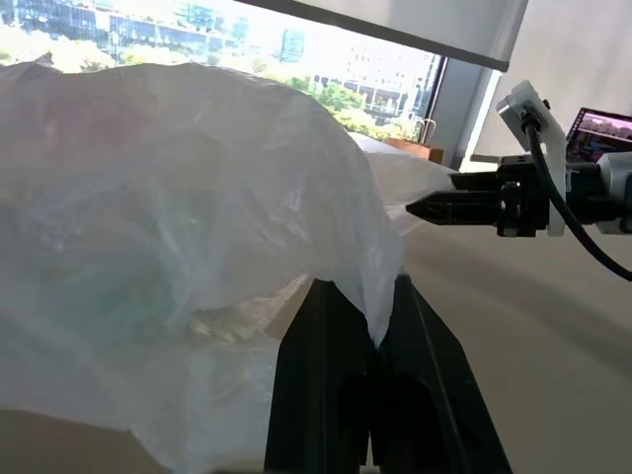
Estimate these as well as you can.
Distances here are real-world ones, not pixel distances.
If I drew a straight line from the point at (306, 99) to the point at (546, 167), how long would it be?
20.7 cm.
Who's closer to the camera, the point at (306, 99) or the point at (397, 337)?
The point at (397, 337).
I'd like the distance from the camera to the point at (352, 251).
7.5 cm.
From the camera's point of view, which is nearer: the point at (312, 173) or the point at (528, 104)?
The point at (312, 173).
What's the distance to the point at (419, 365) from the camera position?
6.1 cm.
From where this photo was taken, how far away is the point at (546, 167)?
24.1 cm.
